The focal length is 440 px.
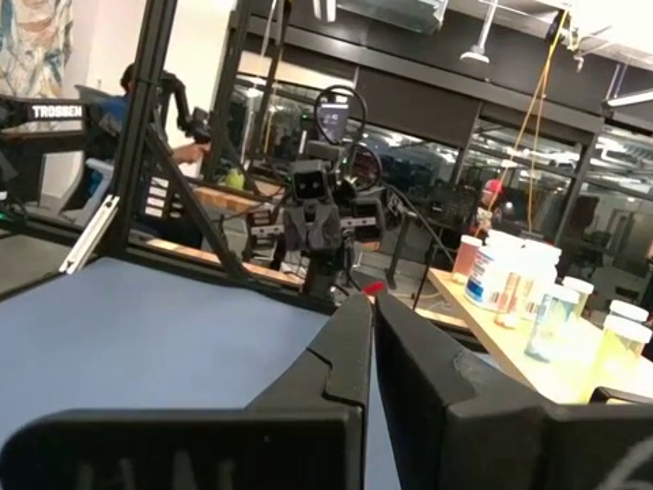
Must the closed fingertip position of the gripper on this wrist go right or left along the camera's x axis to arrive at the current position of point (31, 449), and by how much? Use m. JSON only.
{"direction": "left", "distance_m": 0.036}

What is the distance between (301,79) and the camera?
4126 mm

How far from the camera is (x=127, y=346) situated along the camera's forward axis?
503 mm

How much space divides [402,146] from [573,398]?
13.617 ft

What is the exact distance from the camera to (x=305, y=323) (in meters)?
0.708

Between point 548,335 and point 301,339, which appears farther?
point 301,339

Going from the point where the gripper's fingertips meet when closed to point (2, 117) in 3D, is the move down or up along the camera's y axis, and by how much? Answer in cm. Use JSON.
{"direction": "up", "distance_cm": 22.7}

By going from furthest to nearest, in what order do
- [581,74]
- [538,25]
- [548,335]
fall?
[581,74], [538,25], [548,335]

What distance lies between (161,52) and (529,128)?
4.283m

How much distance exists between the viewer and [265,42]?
3.850m

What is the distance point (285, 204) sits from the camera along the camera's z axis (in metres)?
0.628

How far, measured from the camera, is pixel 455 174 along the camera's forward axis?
14.115 ft

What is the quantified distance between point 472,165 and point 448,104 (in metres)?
0.637

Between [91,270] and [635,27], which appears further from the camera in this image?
[635,27]

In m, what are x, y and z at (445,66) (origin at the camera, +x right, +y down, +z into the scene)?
(1.111, -1.669, 4.067)

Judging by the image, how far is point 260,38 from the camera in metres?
3.890

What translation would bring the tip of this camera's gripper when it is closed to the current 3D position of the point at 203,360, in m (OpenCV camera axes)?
(-0.155, 0.115, 0.406)

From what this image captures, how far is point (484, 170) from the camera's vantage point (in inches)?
169.56

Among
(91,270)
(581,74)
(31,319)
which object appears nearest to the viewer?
(31,319)

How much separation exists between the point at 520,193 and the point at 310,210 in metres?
4.303

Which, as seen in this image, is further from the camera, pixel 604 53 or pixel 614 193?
pixel 614 193

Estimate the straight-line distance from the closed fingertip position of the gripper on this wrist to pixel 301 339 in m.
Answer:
0.552

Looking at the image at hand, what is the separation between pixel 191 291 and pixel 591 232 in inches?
191.17

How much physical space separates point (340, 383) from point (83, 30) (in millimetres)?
4674

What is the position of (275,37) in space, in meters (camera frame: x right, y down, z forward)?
(-0.445, -1.821, 3.866)

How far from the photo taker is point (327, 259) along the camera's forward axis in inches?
30.11

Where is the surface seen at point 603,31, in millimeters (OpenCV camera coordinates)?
(2388, -1836, 3694)
